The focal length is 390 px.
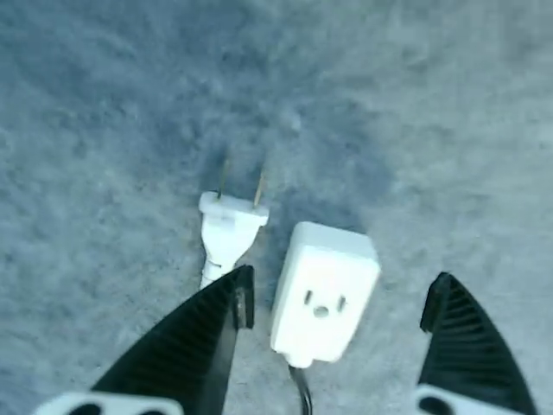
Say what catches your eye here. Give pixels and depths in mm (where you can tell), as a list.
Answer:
- grey desk (450, 105): 133 mm
- dark cord (304, 393)
- plug (230, 232): 133 mm
- socket (324, 290): 131 mm

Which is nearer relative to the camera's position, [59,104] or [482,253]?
[59,104]

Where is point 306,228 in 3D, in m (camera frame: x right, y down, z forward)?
(0.007, 0.007, 0.137)

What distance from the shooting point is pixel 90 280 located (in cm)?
15.1

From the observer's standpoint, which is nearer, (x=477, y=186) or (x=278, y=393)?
(x=477, y=186)

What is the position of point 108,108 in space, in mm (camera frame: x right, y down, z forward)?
(-59, -33, 129)

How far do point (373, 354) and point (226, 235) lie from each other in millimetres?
84

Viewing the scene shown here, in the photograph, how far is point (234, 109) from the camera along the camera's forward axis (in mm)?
131

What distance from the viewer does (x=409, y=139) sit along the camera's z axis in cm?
13.6

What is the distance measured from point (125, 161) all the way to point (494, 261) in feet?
0.466

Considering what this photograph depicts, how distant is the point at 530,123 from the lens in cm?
13.6

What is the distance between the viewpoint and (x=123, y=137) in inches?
5.22

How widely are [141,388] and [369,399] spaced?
4.96 inches

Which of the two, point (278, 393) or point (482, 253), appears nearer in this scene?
point (482, 253)

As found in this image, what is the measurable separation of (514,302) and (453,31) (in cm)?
10.7

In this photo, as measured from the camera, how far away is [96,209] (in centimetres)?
14.1

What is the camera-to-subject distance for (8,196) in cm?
13.8

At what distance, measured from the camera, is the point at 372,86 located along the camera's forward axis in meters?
0.131
